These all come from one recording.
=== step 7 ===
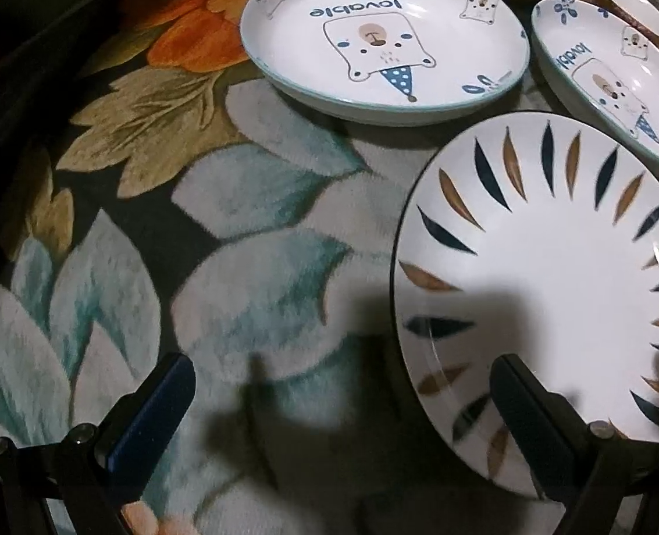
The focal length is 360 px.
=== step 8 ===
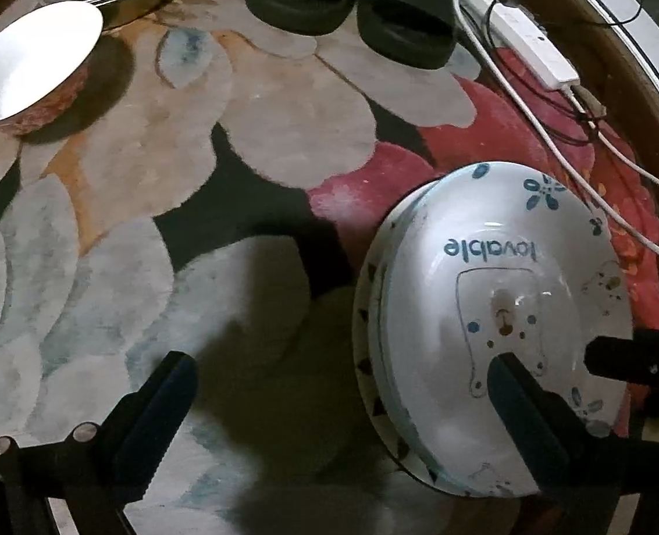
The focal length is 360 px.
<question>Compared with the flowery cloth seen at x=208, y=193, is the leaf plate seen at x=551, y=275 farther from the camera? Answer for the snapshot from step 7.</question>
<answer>No</answer>
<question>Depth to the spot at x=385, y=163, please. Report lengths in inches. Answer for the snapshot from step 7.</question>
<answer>Approx. 7.4 inches</answer>
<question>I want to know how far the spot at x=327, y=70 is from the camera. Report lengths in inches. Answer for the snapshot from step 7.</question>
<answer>Approx. 7.8 inches</answer>
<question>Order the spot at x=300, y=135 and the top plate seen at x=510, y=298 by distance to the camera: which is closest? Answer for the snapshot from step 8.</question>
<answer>The top plate seen at x=510, y=298</answer>
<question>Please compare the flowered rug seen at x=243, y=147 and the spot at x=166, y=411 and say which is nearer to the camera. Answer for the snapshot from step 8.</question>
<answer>The spot at x=166, y=411</answer>
